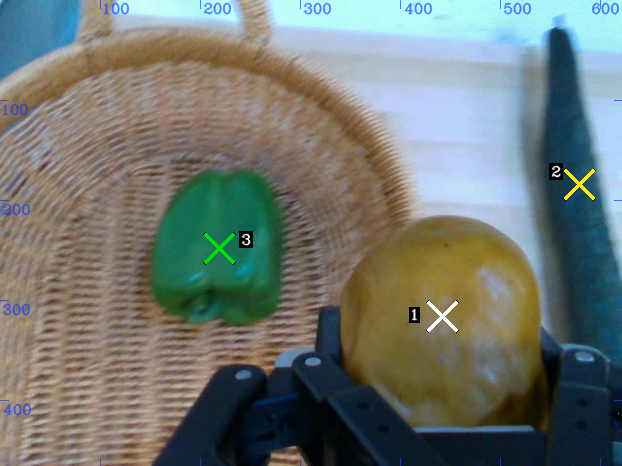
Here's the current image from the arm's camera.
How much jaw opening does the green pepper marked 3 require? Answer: 70 mm
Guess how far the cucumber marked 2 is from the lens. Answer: 384 mm
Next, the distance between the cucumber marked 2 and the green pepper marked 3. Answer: 238 mm
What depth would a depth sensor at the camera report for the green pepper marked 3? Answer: 305 mm
